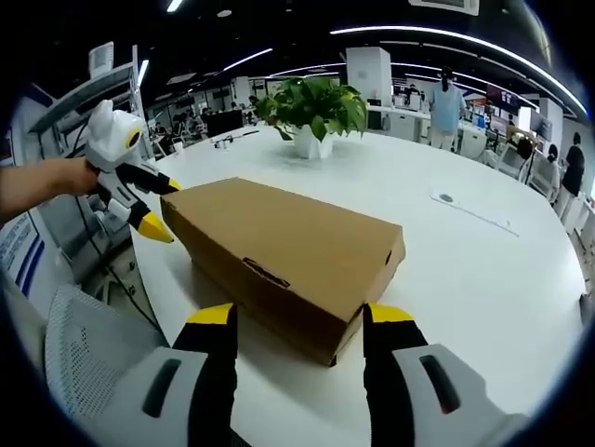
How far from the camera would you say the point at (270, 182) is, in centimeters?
54 centimetres

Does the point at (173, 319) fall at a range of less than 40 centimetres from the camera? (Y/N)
Y

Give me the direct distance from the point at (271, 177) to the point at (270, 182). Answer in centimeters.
4 centimetres

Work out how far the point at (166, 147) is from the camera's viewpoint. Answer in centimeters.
407 centimetres

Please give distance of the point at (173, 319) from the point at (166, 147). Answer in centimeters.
547 centimetres

